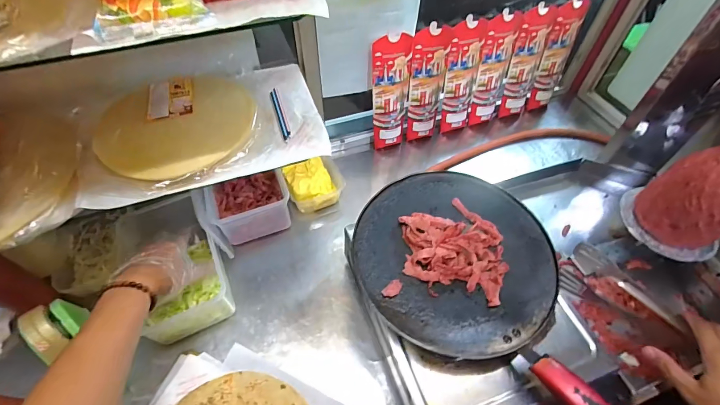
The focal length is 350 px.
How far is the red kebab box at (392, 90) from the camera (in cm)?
77.9
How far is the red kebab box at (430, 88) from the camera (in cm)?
79.6
